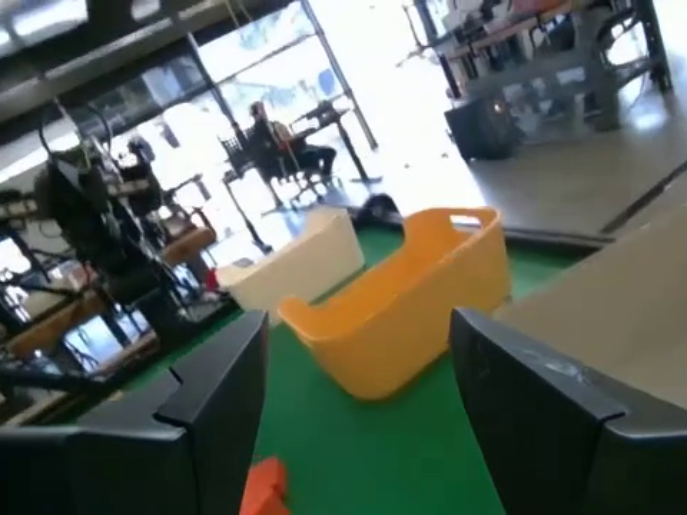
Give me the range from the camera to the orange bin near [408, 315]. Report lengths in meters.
0.36 metres or so.

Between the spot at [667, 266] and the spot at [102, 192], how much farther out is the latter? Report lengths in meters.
That's about 0.24 metres.

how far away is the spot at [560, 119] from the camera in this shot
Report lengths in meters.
Estimated at 3.40 metres.

